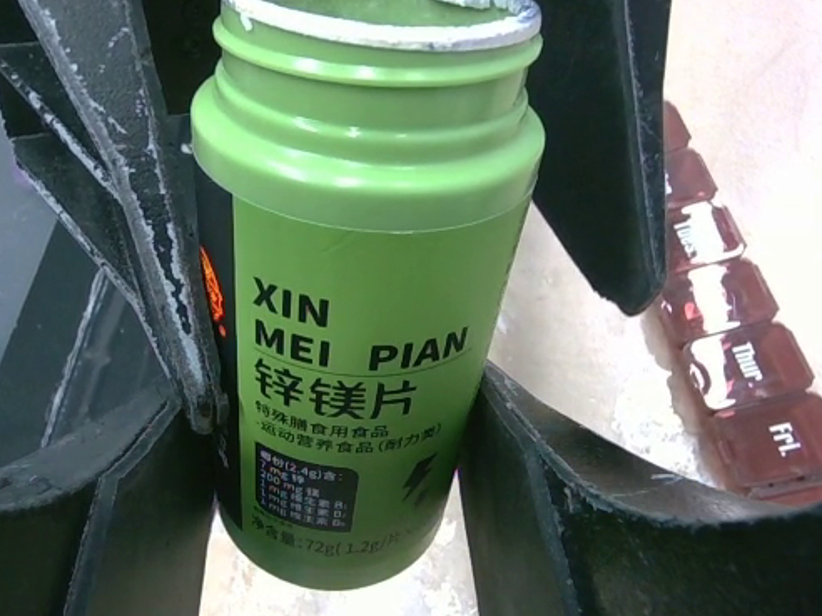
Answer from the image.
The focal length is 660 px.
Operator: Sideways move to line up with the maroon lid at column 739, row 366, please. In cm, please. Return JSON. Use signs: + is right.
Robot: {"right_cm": 15.1}
